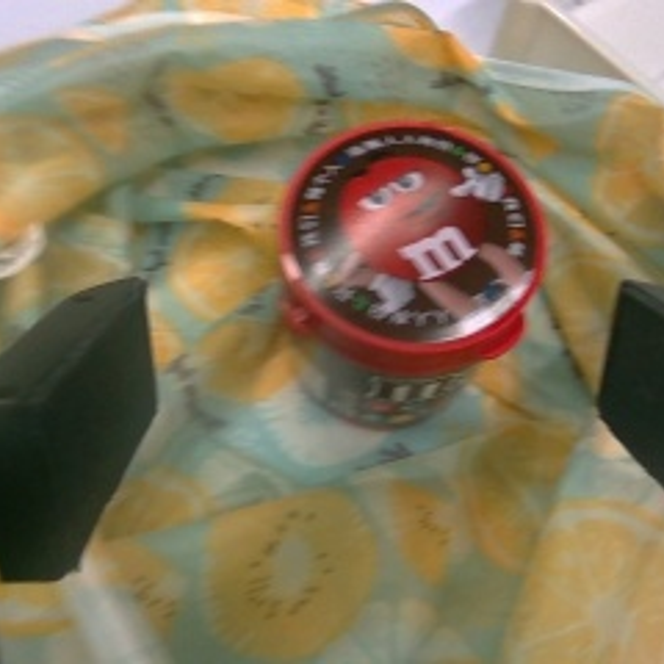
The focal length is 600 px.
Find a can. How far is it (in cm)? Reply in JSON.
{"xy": [413, 228], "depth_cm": 13.9}
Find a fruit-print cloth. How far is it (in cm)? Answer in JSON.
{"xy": [468, 538], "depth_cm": 17.7}
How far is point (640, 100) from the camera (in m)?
0.178
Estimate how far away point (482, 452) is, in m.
0.194
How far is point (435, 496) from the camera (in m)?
0.177
